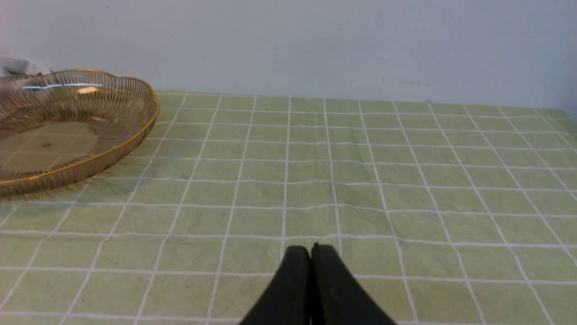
depth to the surface at [194, 77]: 58cm.
range to the surface at [189, 216]: 37cm.
closer to viewer the surface at [22, 274] vs the surface at [30, 216]: The surface at [22, 274].
depth of the surface at [335, 135]: 51cm.
distance from camera to the surface at [422, 131]: 53cm.
depth to the surface at [432, 281]: 33cm.
